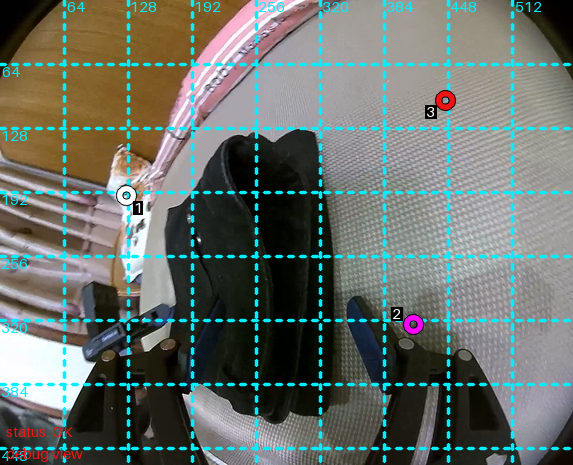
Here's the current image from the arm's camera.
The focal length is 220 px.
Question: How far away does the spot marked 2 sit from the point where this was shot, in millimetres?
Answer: It's roughly 89 mm from the lens.

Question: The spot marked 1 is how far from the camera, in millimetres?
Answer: It's roughly 875 mm from the lens.

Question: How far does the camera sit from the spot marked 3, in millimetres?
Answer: Looks like 86 mm.

